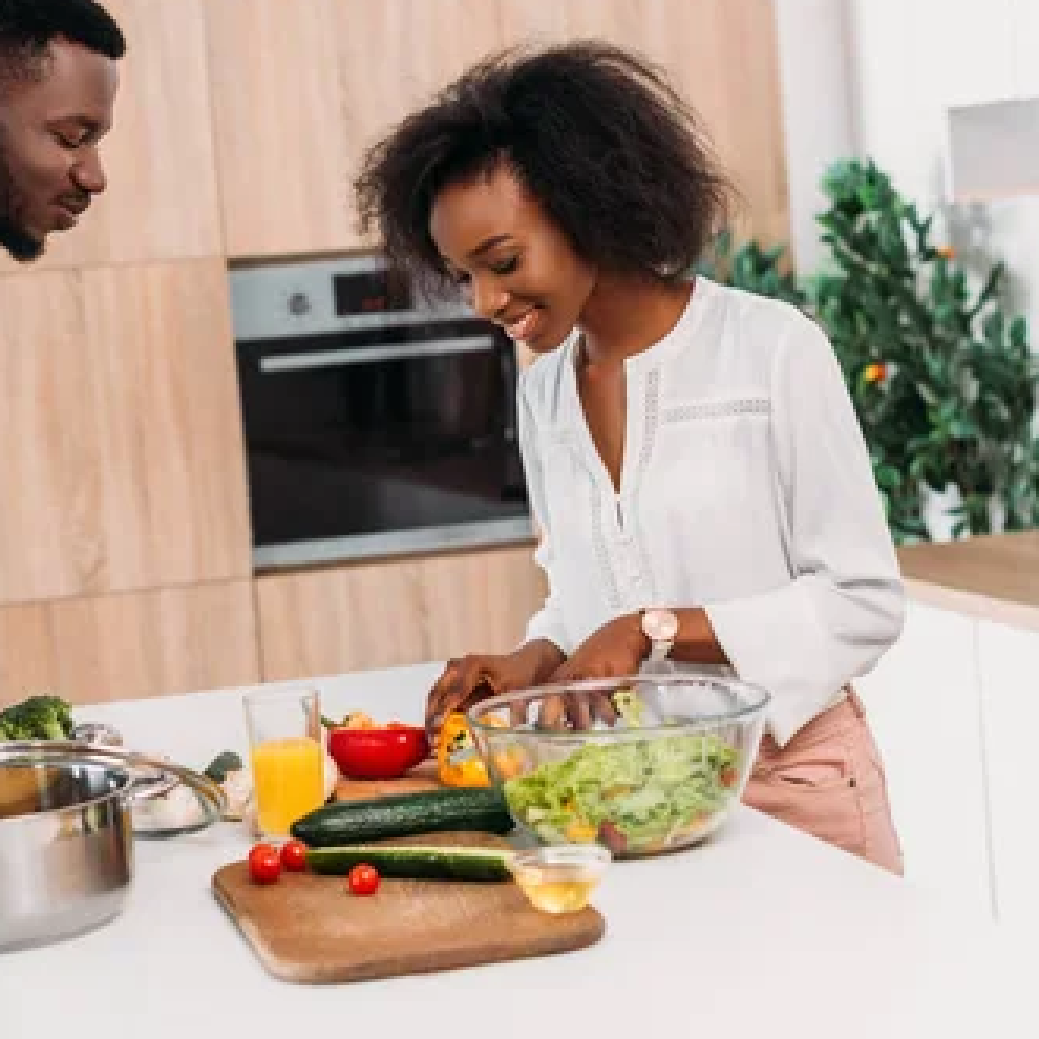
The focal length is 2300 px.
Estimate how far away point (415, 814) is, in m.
2.125
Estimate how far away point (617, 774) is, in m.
2.008
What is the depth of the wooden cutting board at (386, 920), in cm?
183.9
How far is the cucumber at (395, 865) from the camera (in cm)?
197.7
